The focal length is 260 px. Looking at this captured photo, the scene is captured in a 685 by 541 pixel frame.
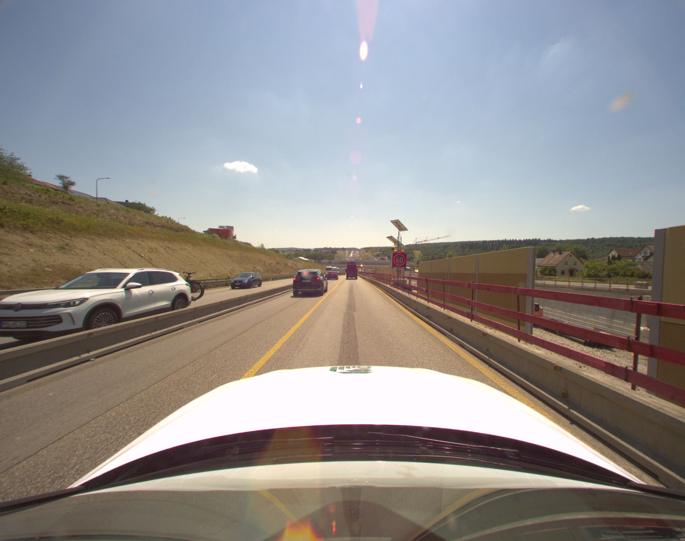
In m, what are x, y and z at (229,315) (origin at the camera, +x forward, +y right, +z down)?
(8.77, -4.02, 1.58)

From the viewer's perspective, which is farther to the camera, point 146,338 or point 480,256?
point 480,256

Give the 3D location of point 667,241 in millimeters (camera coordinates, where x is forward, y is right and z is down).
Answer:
(6754, 8448, -725)

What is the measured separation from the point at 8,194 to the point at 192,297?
35.2m

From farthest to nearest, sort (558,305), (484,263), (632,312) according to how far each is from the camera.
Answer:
(558,305), (484,263), (632,312)

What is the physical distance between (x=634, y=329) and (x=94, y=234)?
3307 cm

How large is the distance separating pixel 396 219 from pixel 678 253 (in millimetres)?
19439

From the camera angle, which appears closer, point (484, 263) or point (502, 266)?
point (502, 266)

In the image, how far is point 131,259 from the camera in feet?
75.9

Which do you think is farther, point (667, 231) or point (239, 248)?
point (239, 248)

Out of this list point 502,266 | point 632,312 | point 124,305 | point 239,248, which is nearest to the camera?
point 632,312

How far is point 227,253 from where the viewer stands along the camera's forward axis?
47409 mm

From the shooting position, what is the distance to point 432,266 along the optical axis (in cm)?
2668

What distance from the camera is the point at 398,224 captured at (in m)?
25.8

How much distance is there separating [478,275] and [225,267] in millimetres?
34305

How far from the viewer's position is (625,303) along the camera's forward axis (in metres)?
3.12

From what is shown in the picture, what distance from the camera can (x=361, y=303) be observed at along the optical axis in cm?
1176

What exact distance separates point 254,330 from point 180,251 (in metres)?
32.8

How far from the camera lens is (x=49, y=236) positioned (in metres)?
18.6

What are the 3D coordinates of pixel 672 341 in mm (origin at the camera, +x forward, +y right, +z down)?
(6634, 8415, 1861)

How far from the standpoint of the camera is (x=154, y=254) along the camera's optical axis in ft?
89.6

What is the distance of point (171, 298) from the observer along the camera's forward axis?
8.25 m

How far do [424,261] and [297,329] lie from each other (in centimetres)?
2522
